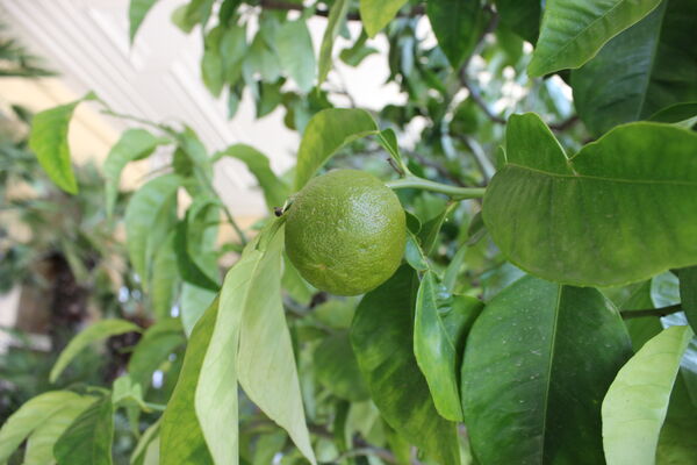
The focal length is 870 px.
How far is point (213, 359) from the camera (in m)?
0.31
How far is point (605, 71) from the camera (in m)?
0.45
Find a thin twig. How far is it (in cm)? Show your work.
Position in the image: (651, 312)
Edges: (622, 315), (681, 308)
Apparent size = √((681 − 622)² + (315 − 308)²) = 59 px
Real size ≈ 2.7 cm
Depth = focal length × real size ÷ apparent size = 870 × 2.7 ÷ 59 = 39.8 cm
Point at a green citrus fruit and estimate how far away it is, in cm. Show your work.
Position in the image: (345, 233)
Edges: (340, 170), (351, 294)
Apparent size = √((351 − 340)² + (294 − 170)²) = 124 px
Real size ≈ 5.4 cm
Depth = focal length × real size ÷ apparent size = 870 × 5.4 ÷ 124 = 37.9 cm
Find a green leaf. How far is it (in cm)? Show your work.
Position in the image: (443, 342)
Edges: (431, 271), (446, 419)
Apparent size = √((446 − 431)² + (419 − 271)²) = 149 px
Real size ≈ 6.5 cm
Depth = focal length × real size ÷ apparent size = 870 × 6.5 ÷ 149 = 38.0 cm
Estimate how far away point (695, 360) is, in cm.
38.1
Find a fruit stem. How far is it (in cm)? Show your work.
Position in the image: (437, 187)
Edges: (385, 183), (483, 194)
Apparent size = √((483 − 385)² + (194 − 183)²) = 99 px
Real size ≈ 4.7 cm
Depth = focal length × real size ÷ apparent size = 870 × 4.7 ÷ 99 = 41.3 cm
